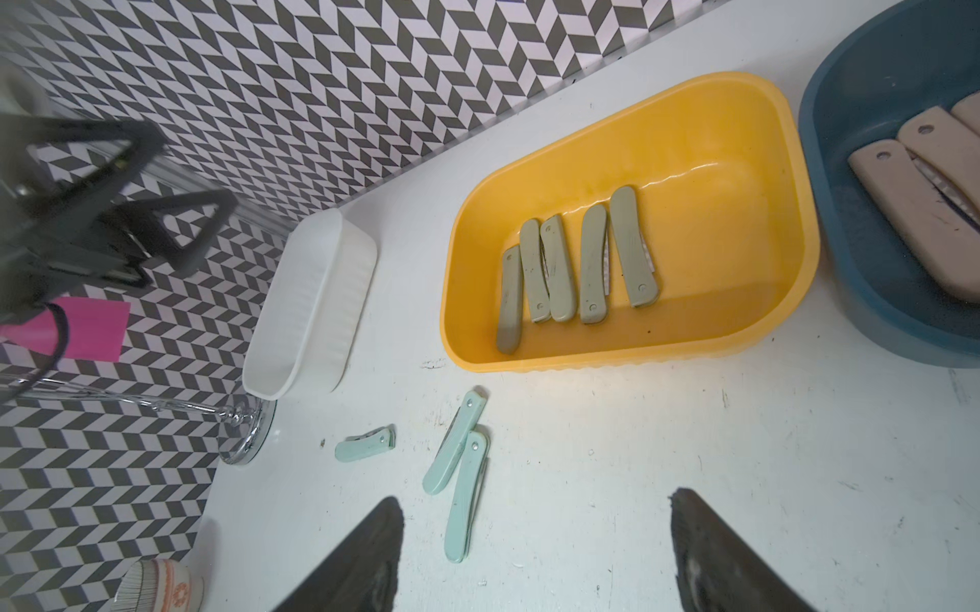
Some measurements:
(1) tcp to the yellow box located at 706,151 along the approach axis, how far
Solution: approx. 21.0 cm
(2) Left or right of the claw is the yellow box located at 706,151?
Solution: right
